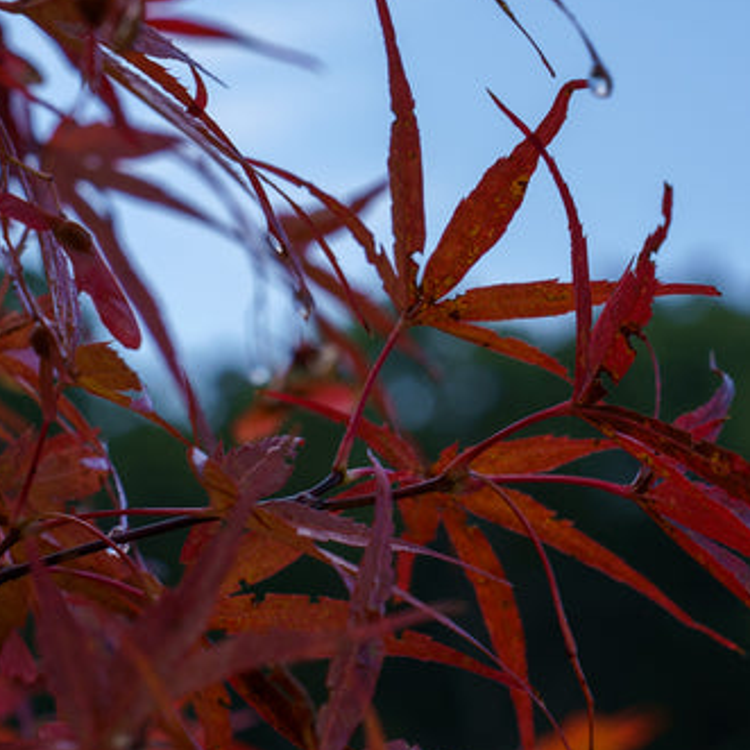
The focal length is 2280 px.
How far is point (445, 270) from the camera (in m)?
0.371
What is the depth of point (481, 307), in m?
0.377
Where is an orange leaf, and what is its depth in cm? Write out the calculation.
Location: (490, 207)
Endpoints: (427, 297), (576, 84)
Size in the image = sqrt((576 - 427)**2 + (297 - 84)**2) = 260 px
Physical size ~ 4.2 cm
Distance = focal length * physical size / size in the image = 2280 * 4.2 / 260 = 36.8 cm
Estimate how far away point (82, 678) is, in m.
0.297
